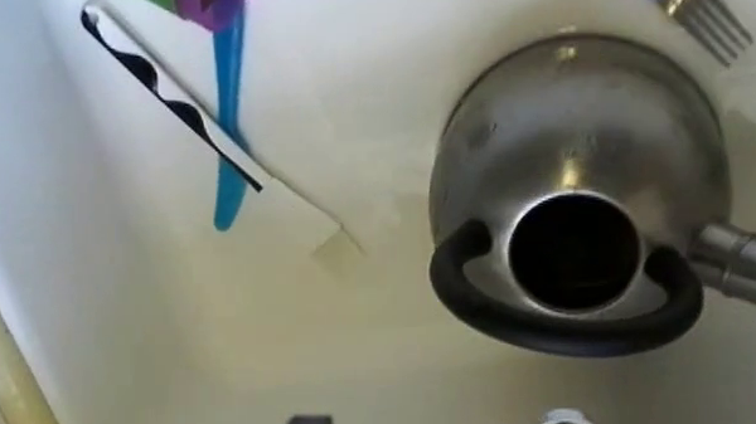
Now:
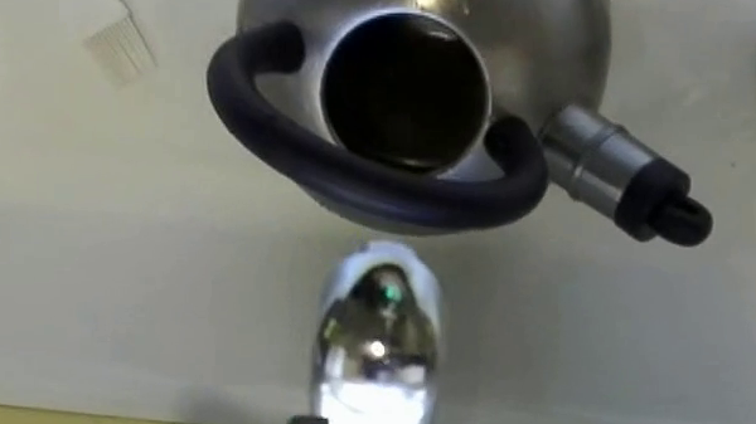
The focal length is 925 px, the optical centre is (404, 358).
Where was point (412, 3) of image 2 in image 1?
[565, 185]
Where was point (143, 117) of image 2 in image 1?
[363, 298]
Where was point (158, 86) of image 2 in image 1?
[371, 272]
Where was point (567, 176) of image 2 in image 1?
[718, 280]
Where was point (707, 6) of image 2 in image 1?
out of view
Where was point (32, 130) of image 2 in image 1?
[281, 326]
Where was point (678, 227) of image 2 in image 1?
out of view
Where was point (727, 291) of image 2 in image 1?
out of view
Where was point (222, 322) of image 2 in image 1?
out of view
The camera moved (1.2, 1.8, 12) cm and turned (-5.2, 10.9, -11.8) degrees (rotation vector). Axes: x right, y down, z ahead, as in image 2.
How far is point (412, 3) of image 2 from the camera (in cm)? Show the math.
Same point in image 1: (565, 185)
Lens distortion: small
Corrected for the turn = (565, 185) rotated by (5.2, -10.9, 11.8) degrees = (430, 120)
Parallax in y = 120 - 3 = 117 px
Pixels from centre = 120 - 358 = -238 px
Depth = (focal length · move down - pixels from centre · move ahead) / parallax = (925 · 1.8 - (-238) · 12) / 117 = (1665 - (-2856)) / 117 = 4521 / 117 = 38.6 cm
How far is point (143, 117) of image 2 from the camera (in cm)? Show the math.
Same point in image 1: (363, 298)
Lens distortion: small
Corrected for the turn = (363, 298) rotated by (5.2, -10.9, 11.8) degrees = (205, 185)
Parallax in y = 185 - 117 = 68 px
Pixels from centre = 185 - 358 = -173 px
Depth = (focal length · move down - pixels from centre · move ahead) / parallax = (925 · 1.8 - (-173) · 12) / 68 = (1665 - (-2076)) / 68 = 3741 / 68 = 55.0 cm
